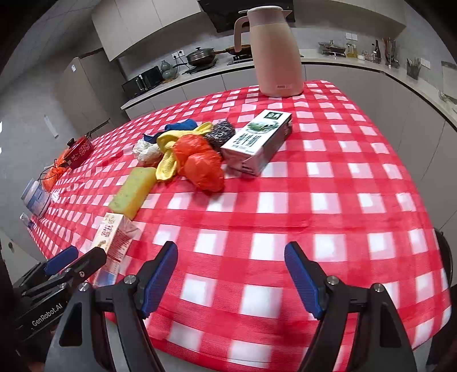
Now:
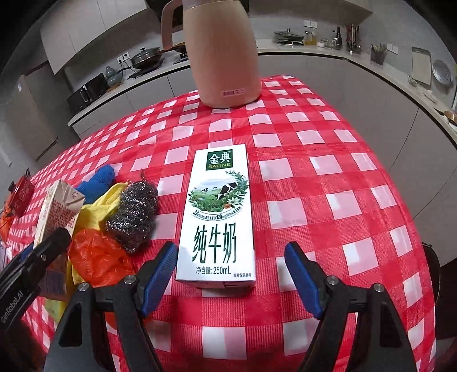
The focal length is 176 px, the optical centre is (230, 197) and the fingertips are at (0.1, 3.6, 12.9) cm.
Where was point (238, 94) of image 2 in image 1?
[287, 88]
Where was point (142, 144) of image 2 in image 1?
[217, 111]
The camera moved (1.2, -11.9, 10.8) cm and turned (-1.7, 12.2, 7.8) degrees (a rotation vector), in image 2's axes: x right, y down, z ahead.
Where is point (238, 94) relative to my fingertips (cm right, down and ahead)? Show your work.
In image 1: (287, 88)
Lens distortion: too large to triangulate
Depth by eye ≈ 26.8 cm
Right of the camera ≈ 1.5 cm
Down from the camera ≈ -17.9 cm
Offset = (right, down, depth) − fingertips = (1.5, -17.9, 26.8) − (0.1, 3.6, 12.9) = (1.4, -21.5, 13.9) cm
Between the fingers? no
